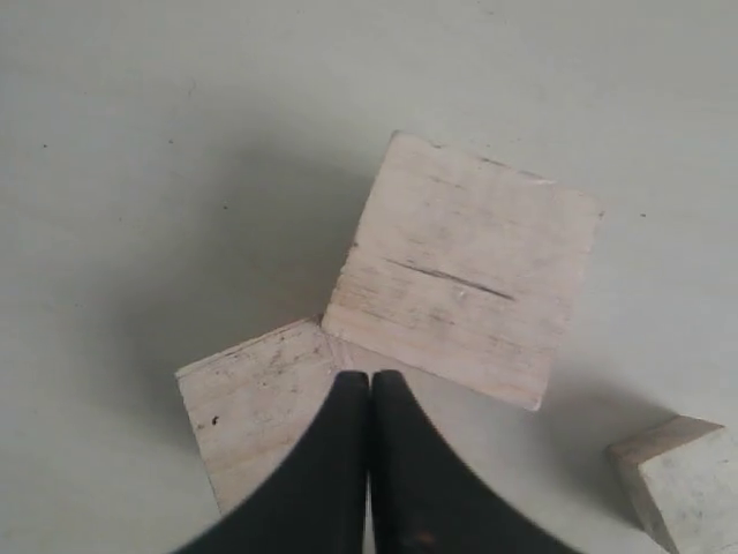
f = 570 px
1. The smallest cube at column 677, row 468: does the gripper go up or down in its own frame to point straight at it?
You'd move down.
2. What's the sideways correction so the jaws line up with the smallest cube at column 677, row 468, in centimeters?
11.9 centimeters to the right.
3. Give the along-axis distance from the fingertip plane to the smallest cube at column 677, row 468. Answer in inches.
The smallest cube at column 677, row 468 is 3.0 inches ahead.
